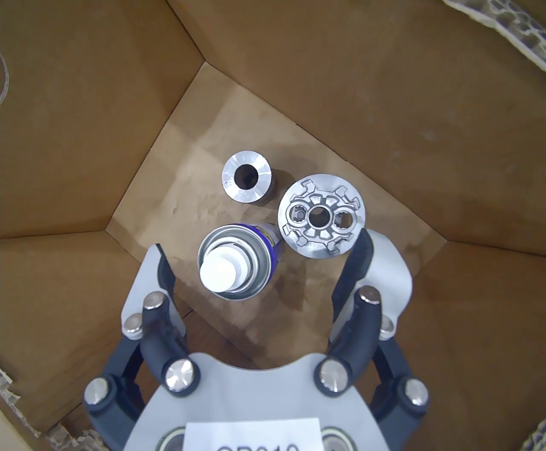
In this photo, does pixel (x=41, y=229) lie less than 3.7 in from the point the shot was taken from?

no

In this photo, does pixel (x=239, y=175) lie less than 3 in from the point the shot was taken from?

no

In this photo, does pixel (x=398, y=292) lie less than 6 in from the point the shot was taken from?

yes

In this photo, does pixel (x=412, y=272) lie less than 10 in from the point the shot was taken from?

yes

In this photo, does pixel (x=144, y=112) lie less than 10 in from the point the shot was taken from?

yes

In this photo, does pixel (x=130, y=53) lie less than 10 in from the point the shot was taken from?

yes

